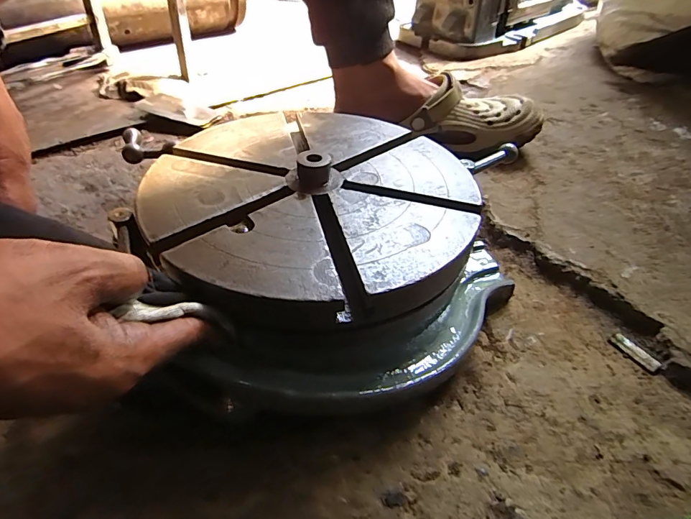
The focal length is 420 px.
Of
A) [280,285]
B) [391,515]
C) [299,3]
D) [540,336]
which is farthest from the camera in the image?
[299,3]

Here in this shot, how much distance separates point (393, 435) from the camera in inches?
11.40

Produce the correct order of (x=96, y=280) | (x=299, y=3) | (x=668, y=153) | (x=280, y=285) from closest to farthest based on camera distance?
(x=96, y=280) → (x=280, y=285) → (x=668, y=153) → (x=299, y=3)

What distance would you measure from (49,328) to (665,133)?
0.79 m

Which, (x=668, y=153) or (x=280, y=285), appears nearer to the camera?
(x=280, y=285)

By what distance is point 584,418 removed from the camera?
0.30 m

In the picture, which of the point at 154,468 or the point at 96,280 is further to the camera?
the point at 154,468

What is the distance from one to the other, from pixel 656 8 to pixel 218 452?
107.3 centimetres

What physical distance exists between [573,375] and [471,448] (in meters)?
0.11

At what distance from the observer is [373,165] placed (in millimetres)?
330

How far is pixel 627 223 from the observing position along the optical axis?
0.46m

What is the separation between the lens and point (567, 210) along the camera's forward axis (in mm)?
467

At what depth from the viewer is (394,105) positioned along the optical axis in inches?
20.07

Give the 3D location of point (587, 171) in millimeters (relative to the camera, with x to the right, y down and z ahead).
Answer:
(315, -114, 542)

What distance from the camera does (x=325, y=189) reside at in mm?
305

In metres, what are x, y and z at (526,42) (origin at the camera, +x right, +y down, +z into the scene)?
(0.448, -0.535, 1.033)

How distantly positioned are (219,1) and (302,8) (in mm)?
534

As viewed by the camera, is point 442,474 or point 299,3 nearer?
point 442,474

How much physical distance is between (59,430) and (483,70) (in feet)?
3.07

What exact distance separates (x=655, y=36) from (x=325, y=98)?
65.0cm

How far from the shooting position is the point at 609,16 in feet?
3.03

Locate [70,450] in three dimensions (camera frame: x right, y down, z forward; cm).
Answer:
(-17.8, 12.3, 27.0)

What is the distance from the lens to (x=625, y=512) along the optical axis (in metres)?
0.26
